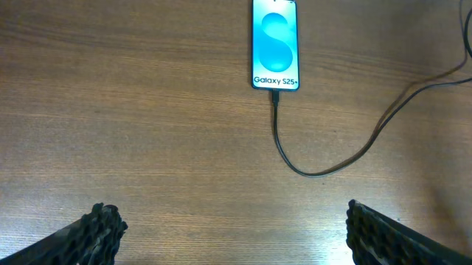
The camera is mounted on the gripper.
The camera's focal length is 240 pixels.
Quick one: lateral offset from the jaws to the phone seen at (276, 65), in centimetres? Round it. My estimate is 6 centimetres to the right.
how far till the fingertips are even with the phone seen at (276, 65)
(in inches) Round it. Approximately 12 inches.
